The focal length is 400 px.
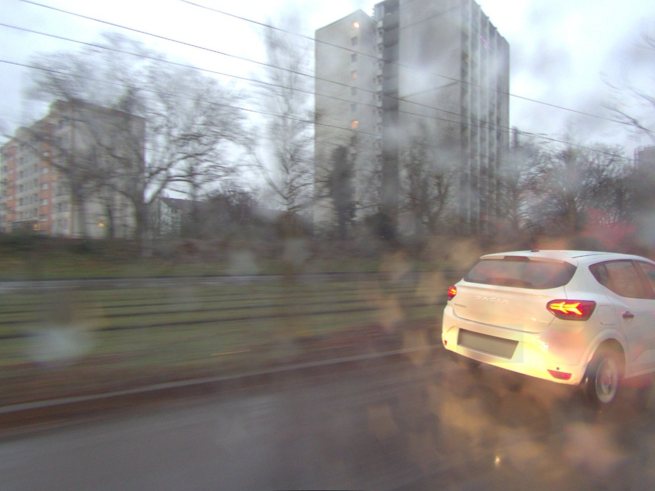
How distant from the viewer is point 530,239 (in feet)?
146

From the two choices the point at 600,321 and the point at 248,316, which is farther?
the point at 248,316

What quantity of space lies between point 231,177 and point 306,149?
1102 inches

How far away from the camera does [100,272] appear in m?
19.6

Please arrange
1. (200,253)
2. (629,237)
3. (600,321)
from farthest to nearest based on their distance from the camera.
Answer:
(629,237)
(200,253)
(600,321)

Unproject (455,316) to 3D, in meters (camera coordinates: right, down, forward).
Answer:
(1.19, 0.64, 3.78)

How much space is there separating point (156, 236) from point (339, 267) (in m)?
12.1

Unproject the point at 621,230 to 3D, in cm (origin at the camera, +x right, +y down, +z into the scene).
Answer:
(4162, -202, 5764)

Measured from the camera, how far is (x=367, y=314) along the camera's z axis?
8.31m

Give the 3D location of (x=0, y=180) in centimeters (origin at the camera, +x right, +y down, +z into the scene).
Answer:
(-2547, -488, 3105)

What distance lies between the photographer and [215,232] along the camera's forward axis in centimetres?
2983

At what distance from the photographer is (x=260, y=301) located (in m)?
10.0

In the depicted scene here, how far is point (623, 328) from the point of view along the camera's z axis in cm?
406

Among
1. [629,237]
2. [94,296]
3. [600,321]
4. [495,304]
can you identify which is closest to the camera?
[495,304]

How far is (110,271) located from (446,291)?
20.7 metres

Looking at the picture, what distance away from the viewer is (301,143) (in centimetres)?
570

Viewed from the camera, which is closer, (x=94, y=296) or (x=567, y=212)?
(x=94, y=296)

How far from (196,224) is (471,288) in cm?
2747

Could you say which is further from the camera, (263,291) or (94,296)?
(263,291)

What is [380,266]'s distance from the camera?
28.6 m

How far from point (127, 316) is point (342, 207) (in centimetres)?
2844

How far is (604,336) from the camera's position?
3.92 meters

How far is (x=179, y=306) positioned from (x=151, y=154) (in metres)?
29.8
